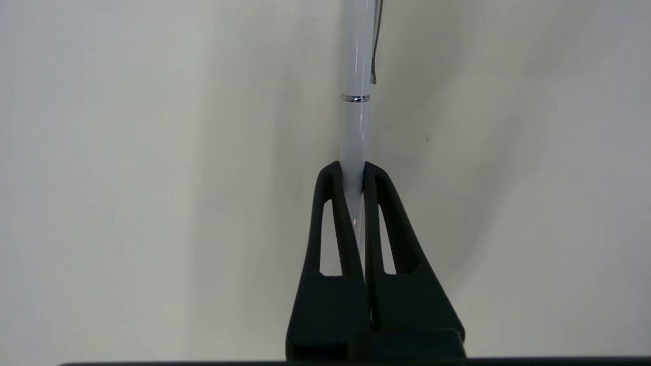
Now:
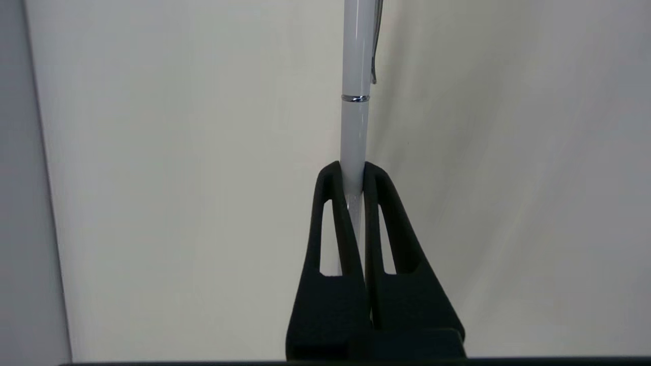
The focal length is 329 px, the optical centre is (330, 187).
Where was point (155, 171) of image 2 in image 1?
[17, 186]
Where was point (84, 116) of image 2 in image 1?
out of view
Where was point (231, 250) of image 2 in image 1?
[166, 292]
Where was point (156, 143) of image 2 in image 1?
[6, 141]
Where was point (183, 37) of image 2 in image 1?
out of view
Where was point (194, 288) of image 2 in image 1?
[117, 342]
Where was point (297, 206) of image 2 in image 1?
[262, 230]
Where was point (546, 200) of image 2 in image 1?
[628, 210]
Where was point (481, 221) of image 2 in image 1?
[532, 241]
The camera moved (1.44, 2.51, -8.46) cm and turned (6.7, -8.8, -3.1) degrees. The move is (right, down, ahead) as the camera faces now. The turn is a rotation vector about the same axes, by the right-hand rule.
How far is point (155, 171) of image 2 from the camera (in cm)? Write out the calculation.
Same point in image 1: (17, 186)
Lens distortion: small
Without the rotation = (17, 186) rotated by (-6.7, 8.8, 3.1) degrees = (100, 209)
Parallax in x = 100 - 155 = -55 px
Pixels from centre = 100 - 330 = -230 px
Depth = (focal length * move right - pixels from centre * move ahead) / parallax = (329 * 1.44 - (-230) * (-8.46)) / (-55) = (473.76 - 1945.8) / (-55) = -1472.04 / (-55) = 26.8 cm
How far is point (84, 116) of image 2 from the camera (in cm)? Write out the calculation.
Same point in image 1: out of view, so can't triangulate
Depth: about 26.0 cm
